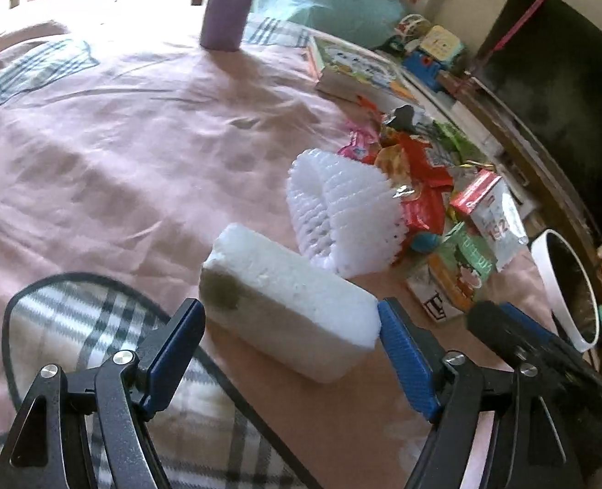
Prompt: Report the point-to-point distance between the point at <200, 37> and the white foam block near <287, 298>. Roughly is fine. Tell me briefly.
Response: Looks like 382 mm.

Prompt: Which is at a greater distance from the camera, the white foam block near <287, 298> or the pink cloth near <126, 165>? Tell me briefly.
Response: The pink cloth.

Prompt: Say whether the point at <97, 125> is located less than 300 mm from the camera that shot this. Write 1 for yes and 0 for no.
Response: 1

